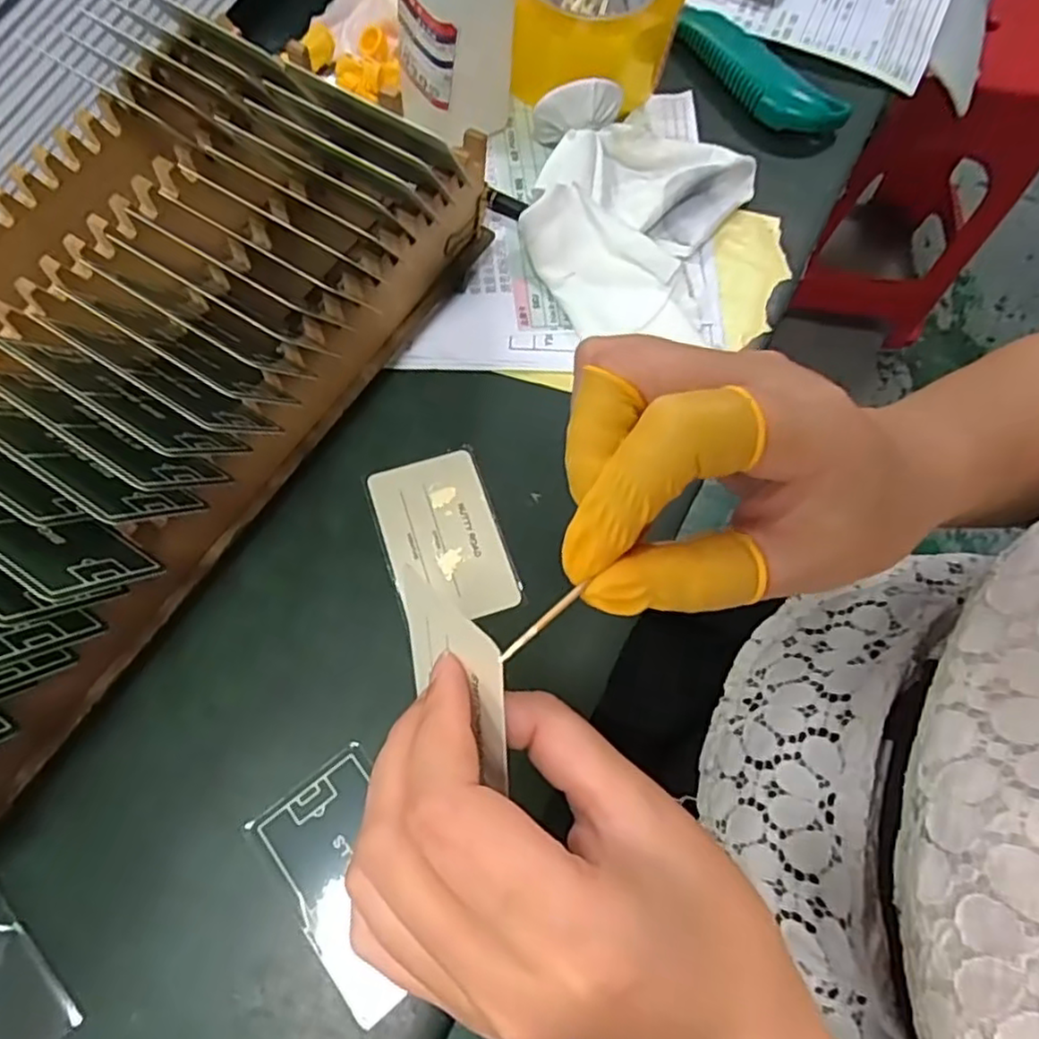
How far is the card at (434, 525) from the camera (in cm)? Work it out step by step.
Edge pixels: (421, 460), (469, 620)
True size ≈ 8.1 cm
Size in the image = sqrt((469 - 421)^2 + (620 - 460)^2) = 167 px
Focal length ≈ 680 px
Distance = focal length * true size / size in the image = 680 * 8.1 / 167 = 33.0 cm
